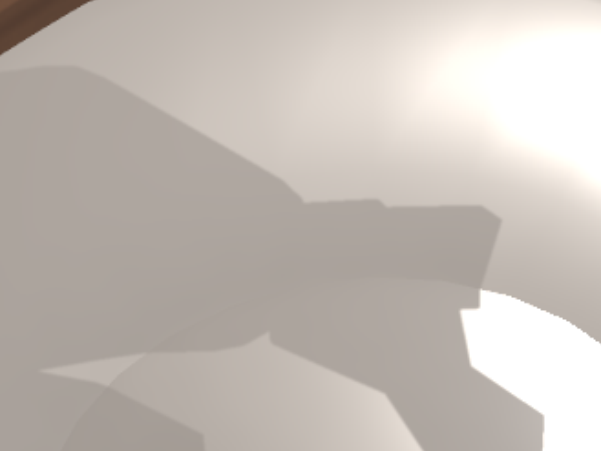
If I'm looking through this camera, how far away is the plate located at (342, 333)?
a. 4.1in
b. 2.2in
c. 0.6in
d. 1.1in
a. 4.1in
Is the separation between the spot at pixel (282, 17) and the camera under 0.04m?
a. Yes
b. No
b. No
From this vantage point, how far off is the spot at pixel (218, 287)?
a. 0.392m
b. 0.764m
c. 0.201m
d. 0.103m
d. 0.103m
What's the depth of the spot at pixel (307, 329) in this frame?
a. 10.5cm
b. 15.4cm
a. 10.5cm
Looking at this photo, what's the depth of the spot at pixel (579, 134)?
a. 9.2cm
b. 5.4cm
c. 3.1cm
a. 9.2cm
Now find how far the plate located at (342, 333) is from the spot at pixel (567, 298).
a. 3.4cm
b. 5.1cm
a. 3.4cm
